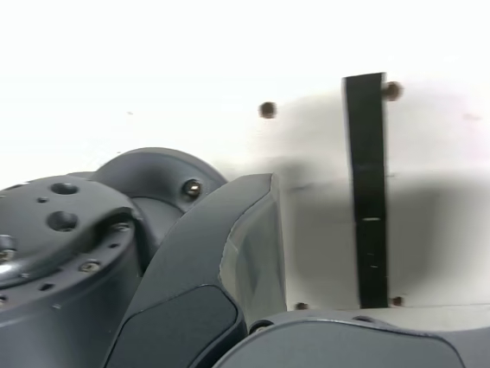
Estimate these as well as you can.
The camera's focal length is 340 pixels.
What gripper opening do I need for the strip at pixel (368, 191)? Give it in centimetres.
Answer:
roughly 2 centimetres
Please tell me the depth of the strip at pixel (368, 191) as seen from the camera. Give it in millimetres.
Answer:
roughly 194 millimetres
